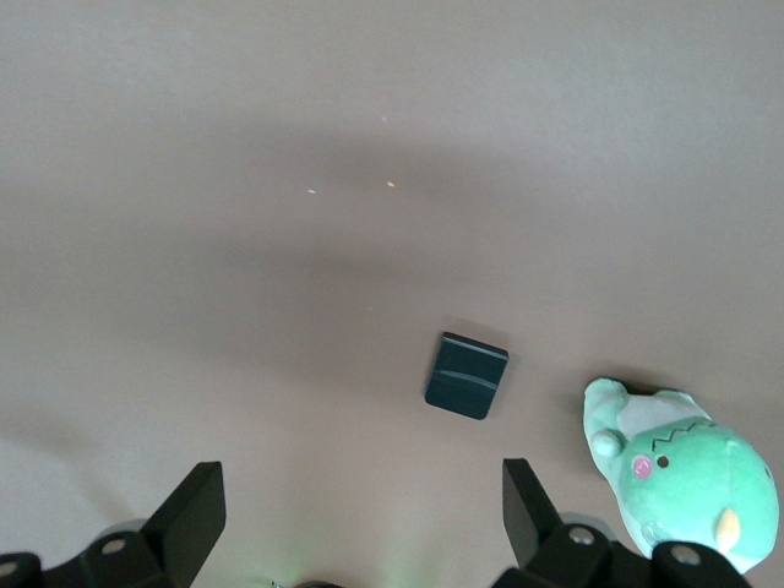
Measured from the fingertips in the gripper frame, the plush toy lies 22 centimeters right, 9 centimeters down and 15 centimeters forward.
